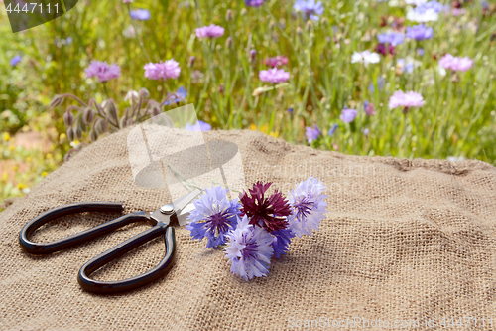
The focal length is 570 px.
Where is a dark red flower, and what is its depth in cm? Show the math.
Position in the image: (265, 208)
Opposite edges: (243, 192), (287, 224)
Size in the image = √((287 - 243)² + (224 - 192)²) = 54 px
True size ≈ 3.9 cm
Distance = focal length × true size / size in the image = 570 × 3.9 / 54 = 41.2 cm
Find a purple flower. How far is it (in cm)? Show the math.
Position in the image: (249, 249)
Opposite edges: (245, 215), (252, 277)
Size in the image = √((252 - 245)² + (277 - 215)²) = 62 px
True size ≈ 4.5 cm
Distance = focal length × true size / size in the image = 570 × 4.5 / 62 = 41.4 cm
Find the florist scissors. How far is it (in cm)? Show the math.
Position in the image: (118, 249)
Opposite edges: (23, 248), (184, 222)
Size in the image = √((184 - 23)² + (248 - 222)²) = 163 px
True size ≈ 13.2 cm
Distance = focal length × true size / size in the image = 570 × 13.2 / 163 = 46.2 cm
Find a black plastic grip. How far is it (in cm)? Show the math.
Position in the image: (77, 236)
Opposite edges: (19, 240), (143, 212)
Size in the image = √((143 - 19)² + (240 - 212)²) = 127 px
True size ≈ 10.5 cm
Distance = focal length × true size / size in the image = 570 × 10.5 / 127 = 47.1 cm
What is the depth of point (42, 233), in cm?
48.7
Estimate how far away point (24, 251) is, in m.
0.469
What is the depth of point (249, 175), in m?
0.548
